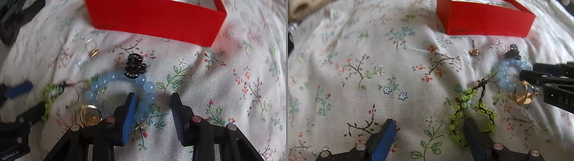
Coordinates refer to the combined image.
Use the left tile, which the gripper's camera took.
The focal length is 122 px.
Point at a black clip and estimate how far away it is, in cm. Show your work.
Location: (134, 66)
Opposite edges: (132, 79), (139, 54)
Span in the image = sqrt((139 - 132)**2 + (79 - 54)**2) = 26 px
Physical span ~ 2.9 cm
Depth = focal length * physical span / span in the image = 122 * 2.9 / 26 = 13.6 cm
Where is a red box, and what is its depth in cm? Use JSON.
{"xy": [158, 17], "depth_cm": 13.3}
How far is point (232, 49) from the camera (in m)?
0.144
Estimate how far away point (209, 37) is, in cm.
13.8
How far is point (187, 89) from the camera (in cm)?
12.2
